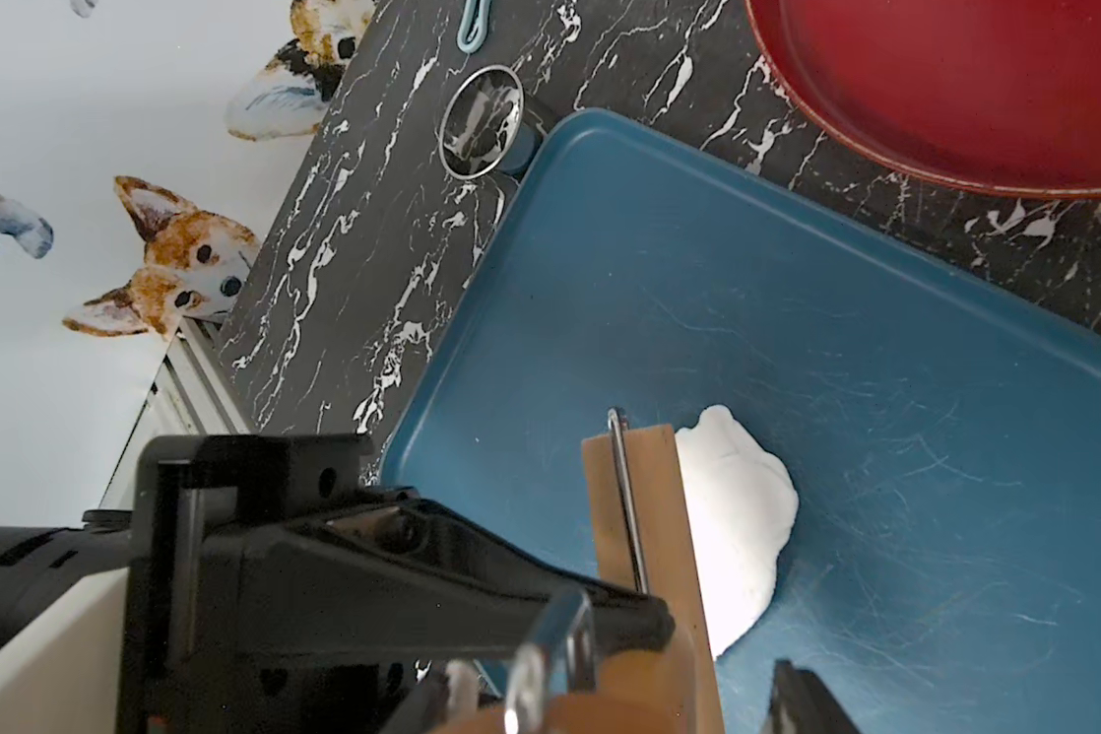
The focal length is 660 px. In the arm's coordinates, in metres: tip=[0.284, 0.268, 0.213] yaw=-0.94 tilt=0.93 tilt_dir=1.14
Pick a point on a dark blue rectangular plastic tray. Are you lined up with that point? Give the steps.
Dark blue rectangular plastic tray: at (1033, 548)
Spot straight below the gripper: (904, 615)
Error right in the picture ≈ 0.045 m
Error up in the picture ≈ 0.023 m
Picture right, in the arm's axes = (cos(yaw), sin(yaw)) = (cos(-0.94), sin(-0.94)) = (0.590, -0.808)
Picture up, in the arm's axes = (-sin(yaw), cos(yaw)) = (0.808, 0.590)
Move = error right × picture right + error up × picture up = 0.045 × (0.590, -0.808) + 0.023 × (0.808, 0.590) = (0.045, -0.023) m
New position = tip + move = (0.284, 0.268) + (0.045, -0.023) = (0.329, 0.245) m
Length of the move = √(0.045² + (-0.023)²) = 0.051 m
Lined up (within 0.02 m)? 0.051 ≥ 0.02, so no
